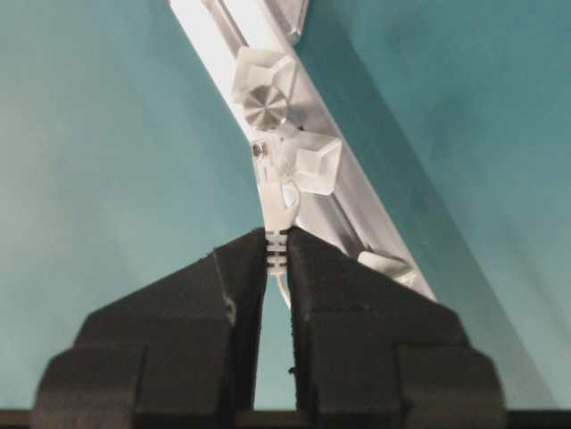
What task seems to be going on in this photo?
The gripper seems to be placing or removing a small pale part at a metal rail with whitish fittings.

Okay, the spot seen at <320, 166> versus the spot at pixel <90, 218>: which one's closer to the camera? Tell me briefly.
The spot seen at <320, 166> is closest.

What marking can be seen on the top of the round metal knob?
Its shiny top shows light and dark streaks radiating out from the centre.

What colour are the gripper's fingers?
Black

